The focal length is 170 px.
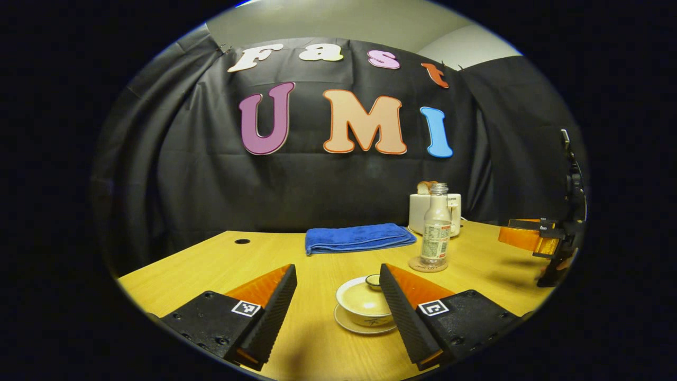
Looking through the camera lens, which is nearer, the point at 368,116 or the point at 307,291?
the point at 307,291

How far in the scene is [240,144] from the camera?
1.827 feet

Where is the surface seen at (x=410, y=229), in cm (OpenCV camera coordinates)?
(29.0, 16.2, 60.7)

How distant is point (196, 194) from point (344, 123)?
652 millimetres

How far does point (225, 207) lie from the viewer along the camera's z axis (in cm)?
56.2

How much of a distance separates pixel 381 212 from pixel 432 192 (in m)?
0.35

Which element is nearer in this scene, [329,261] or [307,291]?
[307,291]

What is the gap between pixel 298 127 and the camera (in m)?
0.57

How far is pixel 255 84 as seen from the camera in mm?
529

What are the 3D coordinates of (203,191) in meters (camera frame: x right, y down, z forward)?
(-0.520, -0.010, 0.510)

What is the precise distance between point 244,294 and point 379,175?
0.60 m

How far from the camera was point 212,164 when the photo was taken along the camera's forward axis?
521 mm

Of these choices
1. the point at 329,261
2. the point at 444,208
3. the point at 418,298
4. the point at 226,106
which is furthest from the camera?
the point at 226,106

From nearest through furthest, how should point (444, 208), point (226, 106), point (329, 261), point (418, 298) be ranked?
point (418, 298) < point (444, 208) < point (329, 261) < point (226, 106)

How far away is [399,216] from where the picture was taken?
64.0 centimetres

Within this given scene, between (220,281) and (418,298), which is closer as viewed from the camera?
(418,298)

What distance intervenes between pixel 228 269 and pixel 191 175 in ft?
1.56

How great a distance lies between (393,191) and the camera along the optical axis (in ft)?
2.07

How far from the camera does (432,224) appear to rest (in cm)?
27.2

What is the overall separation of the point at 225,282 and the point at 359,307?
0.778 feet

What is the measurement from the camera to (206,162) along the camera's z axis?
50.7 cm

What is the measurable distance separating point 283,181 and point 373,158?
35.1cm

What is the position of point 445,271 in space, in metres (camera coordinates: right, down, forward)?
(0.208, 0.169, 0.242)
